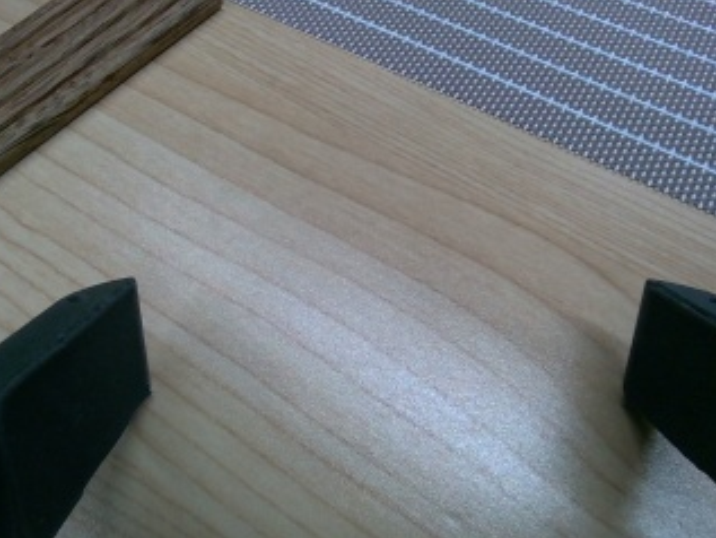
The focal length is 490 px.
- the spot at (385,401) distance from lens: 9.6 cm
- measured depth of the spot at (513,152): 12.3 cm
- point-to-point distance the spot at (385,401)–the spot at (457,276): 3.1 cm
- closer to viewer the spot at (437,77) vs the spot at (457,276): the spot at (457,276)
- measured depth of the spot at (281,392): 9.6 cm
- range to the spot at (242,261): 10.8 cm
- spatial distance the spot at (281,392) to the spot at (437,77): 9.2 cm
